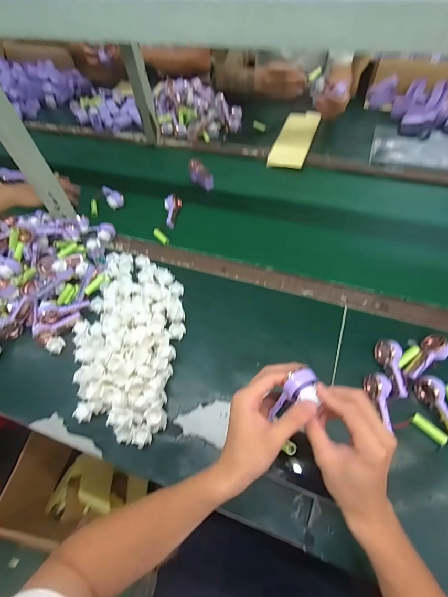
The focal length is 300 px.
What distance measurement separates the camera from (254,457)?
0.312 m

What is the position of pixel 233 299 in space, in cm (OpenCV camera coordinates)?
(1.9, 0.2, 62.9)

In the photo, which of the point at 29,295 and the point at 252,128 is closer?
the point at 29,295

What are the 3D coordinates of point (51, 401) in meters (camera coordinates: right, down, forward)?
(-0.306, 0.183, 0.540)

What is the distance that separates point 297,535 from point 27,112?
4.976 ft

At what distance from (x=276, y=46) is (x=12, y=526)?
1.635 m

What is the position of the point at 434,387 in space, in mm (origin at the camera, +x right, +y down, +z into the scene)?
(324, 137, 468)

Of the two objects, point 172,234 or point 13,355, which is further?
point 172,234

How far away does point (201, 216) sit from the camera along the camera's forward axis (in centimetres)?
79.0

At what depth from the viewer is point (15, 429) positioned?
89.9cm

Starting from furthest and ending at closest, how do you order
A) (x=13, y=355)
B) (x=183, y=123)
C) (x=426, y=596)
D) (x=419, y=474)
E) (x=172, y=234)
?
(x=183, y=123) > (x=172, y=234) > (x=13, y=355) > (x=419, y=474) > (x=426, y=596)

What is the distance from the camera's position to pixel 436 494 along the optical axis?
1.405 feet

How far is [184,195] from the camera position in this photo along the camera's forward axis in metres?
0.821

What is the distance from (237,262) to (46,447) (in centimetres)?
70.2

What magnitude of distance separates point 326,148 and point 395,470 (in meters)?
0.830

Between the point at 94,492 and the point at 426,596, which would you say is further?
the point at 94,492

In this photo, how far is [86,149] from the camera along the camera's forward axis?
90.4cm

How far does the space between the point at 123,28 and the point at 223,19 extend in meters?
0.315

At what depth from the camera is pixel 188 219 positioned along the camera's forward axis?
2.575 ft

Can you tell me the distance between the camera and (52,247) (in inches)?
26.89

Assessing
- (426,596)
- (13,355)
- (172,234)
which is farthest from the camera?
(172,234)

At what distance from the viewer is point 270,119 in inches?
38.71

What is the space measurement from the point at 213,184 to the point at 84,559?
0.791 meters
